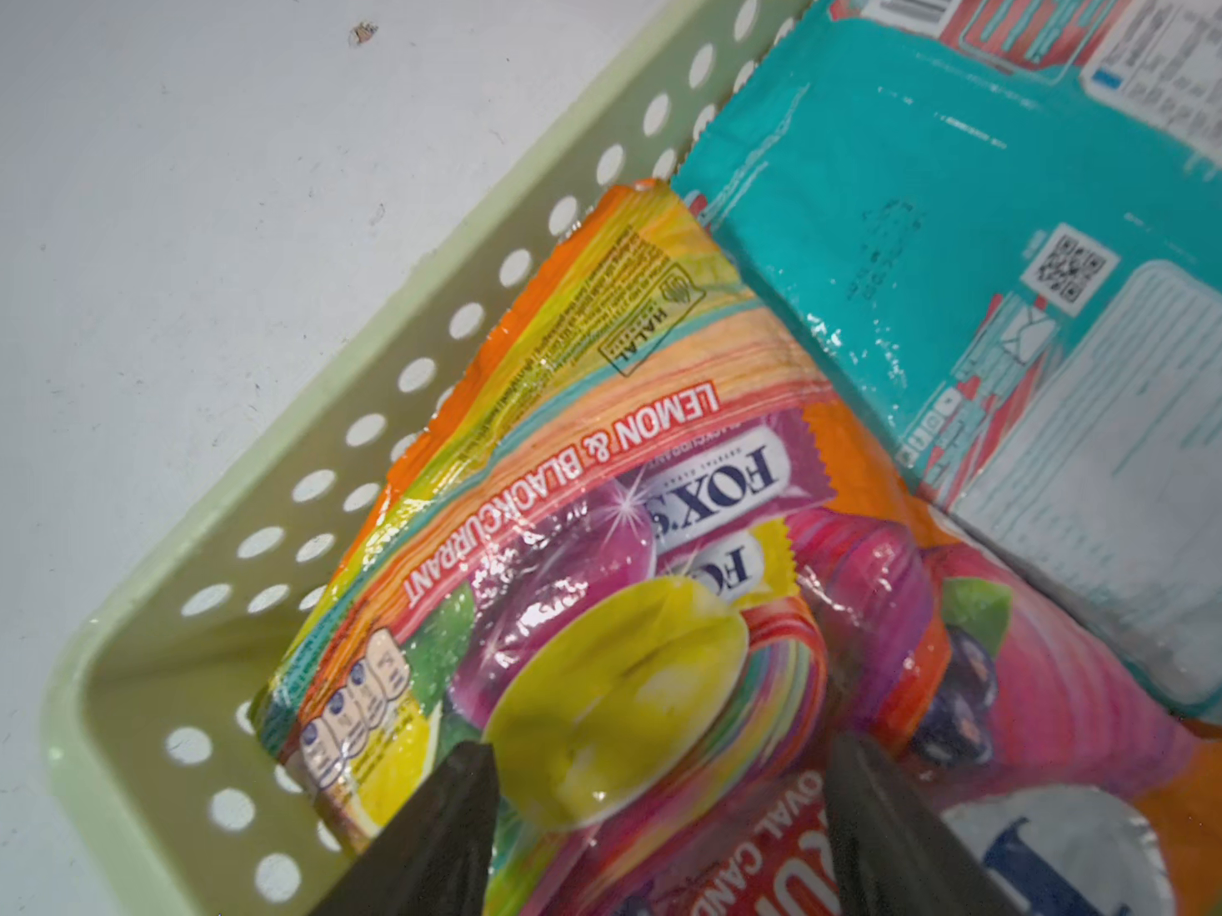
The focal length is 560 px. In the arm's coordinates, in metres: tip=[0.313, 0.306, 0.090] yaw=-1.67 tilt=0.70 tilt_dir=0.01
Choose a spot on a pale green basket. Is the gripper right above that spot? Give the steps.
Pale green basket: pixel (199, 827)
Going straight down, the gripper lands at: (654, 757)
Error right in the picture ~ -0.082 m
Error up in the picture ~ -0.014 m
Picture right, in the arm's axes = (cos(yaw), sin(yaw)) = (cos(-1.67), sin(-1.67)) = (-0.099, -0.995)
Picture up, in the arm's axes = (-sin(yaw), cos(yaw)) = (0.995, -0.099)
Move = error right * picture right + error up * picture up = -0.082 * (-0.099, -0.995) + (-0.014) * (0.995, -0.099) = (-0.006, 0.083) m
Goal = tip + move = (0.313, 0.306) + (-0.006, 0.083) = (0.307, 0.389) m
Distance to move = sqrt((-0.006)**2 + 0.083**2) = 0.083 m
Lined up (within 0.02 m)? 0.083 >= 0.02, so no
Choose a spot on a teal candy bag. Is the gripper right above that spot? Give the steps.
Teal candy bag: pixel (1039, 181)
Going straight down, the gripper lands at: (654, 757)
Error right in the picture ~ 0.079 m
Error up in the picture ~ 0.104 m
Picture right, in the arm's axes = (cos(yaw), sin(yaw)) = (cos(-1.67), sin(-1.67)) = (-0.099, -0.995)
Picture up, in the arm's axes = (-sin(yaw), cos(yaw)) = (0.995, -0.099)
Move = error right * picture right + error up * picture up = 0.079 * (-0.099, -0.995) + 0.104 * (0.995, -0.099) = (0.096, -0.089) m
Goal = tip + move = (0.313, 0.306) + (0.096, -0.089) = (0.409, 0.217) m
Distance to move = sqrt(0.096**2 + (-0.089)**2) = 0.131 m
Lined up (within 0.02 m)? 0.131 >= 0.02, so no
